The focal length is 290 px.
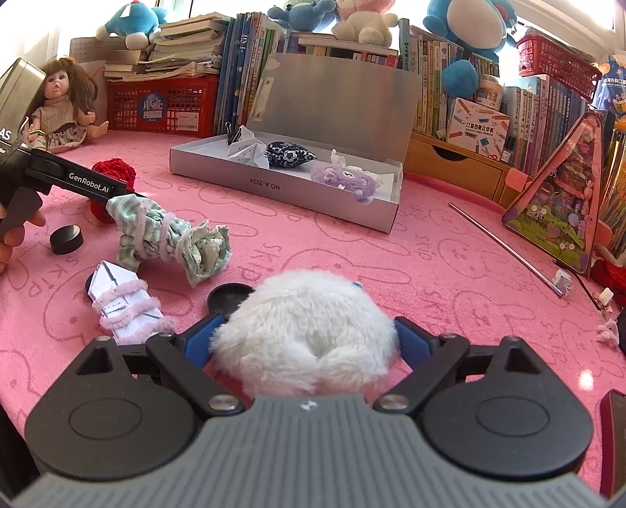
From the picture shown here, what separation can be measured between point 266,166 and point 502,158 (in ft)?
1.448

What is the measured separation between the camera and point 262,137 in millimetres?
519

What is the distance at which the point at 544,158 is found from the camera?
17.44 inches

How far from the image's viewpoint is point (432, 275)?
245 millimetres

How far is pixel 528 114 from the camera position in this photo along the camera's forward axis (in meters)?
0.406

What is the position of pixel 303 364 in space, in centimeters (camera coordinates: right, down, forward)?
(-0.2, 4.2, 10.0)

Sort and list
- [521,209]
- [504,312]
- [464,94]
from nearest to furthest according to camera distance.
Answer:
[504,312]
[521,209]
[464,94]

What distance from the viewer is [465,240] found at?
32.7 cm

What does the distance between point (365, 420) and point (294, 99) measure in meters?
0.564

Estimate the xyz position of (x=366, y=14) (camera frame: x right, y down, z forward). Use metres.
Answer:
(0.124, -0.505, 0.470)

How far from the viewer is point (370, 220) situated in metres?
0.297

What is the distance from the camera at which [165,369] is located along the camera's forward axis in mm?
69

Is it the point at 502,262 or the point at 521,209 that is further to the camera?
the point at 521,209

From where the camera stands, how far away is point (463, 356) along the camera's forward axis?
0.253 ft

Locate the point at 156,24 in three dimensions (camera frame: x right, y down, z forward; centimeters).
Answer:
(-39.1, -57.3, 49.8)

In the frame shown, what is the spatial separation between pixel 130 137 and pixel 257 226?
0.512 meters

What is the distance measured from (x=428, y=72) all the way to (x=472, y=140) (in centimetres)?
16.9

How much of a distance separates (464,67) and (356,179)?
357 millimetres

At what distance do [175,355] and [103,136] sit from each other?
2.375ft

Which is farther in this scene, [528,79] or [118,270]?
[528,79]

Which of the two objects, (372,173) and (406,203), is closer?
(406,203)

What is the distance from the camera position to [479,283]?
24.6 centimetres

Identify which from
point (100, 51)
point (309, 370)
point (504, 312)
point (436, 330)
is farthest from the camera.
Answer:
point (100, 51)
